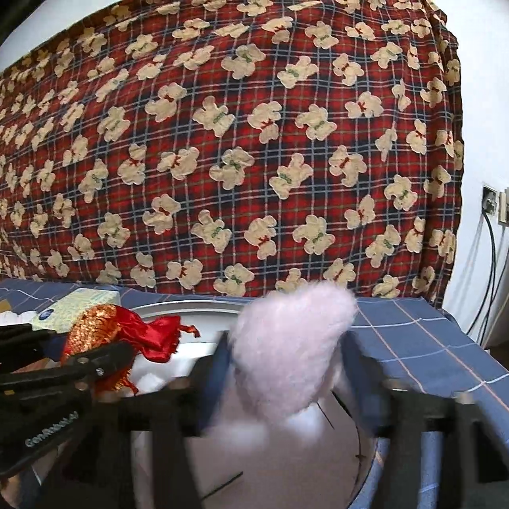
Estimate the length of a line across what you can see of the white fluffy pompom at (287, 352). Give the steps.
Real span ≈ 5.1 cm
Endpoints: (234, 360), (337, 345)
Span in pixels = √((337 - 234)² + (360 - 345)²) = 104 px
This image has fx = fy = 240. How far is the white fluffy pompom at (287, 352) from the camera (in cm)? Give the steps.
Distance from the camera = focal length × real span / span in pixels = 240 × 5.1 / 104 = 11.8 cm
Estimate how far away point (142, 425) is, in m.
0.06
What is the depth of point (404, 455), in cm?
4.5
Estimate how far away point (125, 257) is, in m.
0.41
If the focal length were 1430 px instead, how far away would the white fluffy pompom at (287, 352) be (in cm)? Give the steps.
Distance from the camera = focal length × real span / span in pixels = 1430 × 5.1 / 104 = 70.1 cm
